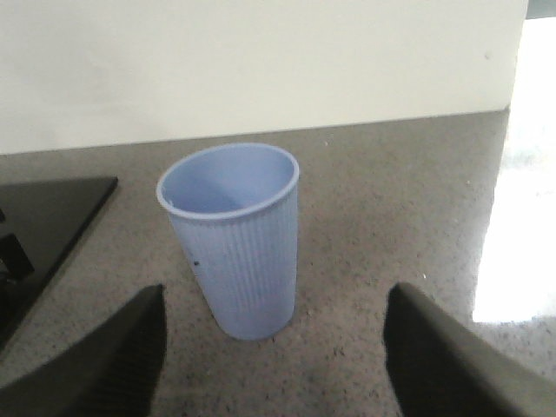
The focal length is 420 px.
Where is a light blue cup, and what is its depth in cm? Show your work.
Pixel: (228, 197)
Edges: (211, 148), (291, 315)
Size in pixels = sqrt((291 - 211)**2 + (315 - 148)**2) = 185 px
True size ~ 12.3 cm
Distance from the camera = focal length * true size / size in pixels = 420 * 12.3 / 185 = 27.9 cm
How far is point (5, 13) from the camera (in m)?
0.490
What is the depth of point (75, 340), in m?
0.296
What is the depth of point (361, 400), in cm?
23.6
